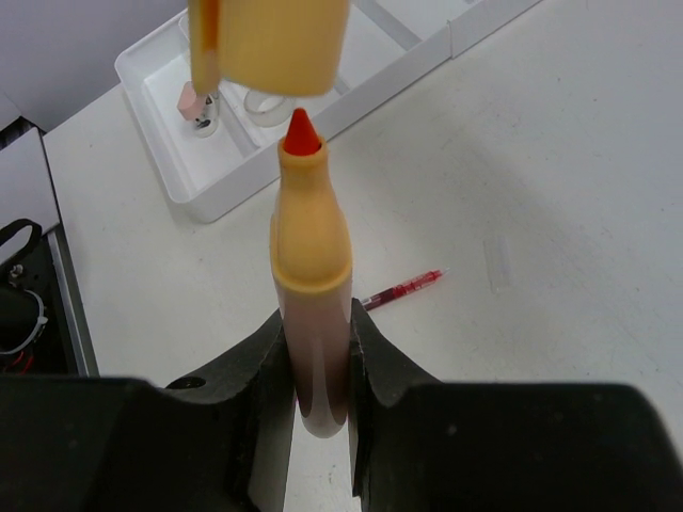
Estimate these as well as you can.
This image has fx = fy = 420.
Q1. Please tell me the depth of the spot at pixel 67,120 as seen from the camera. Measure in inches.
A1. approx. 22.0 in

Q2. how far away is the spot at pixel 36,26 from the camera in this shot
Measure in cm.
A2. approx. 50.4 cm

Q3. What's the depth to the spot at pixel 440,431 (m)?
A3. approx. 0.032 m

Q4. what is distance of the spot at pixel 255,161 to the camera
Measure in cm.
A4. approx. 38.3 cm

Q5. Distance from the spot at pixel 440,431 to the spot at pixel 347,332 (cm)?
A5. approx. 6.5 cm

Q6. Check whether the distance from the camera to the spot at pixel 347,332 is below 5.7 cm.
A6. no

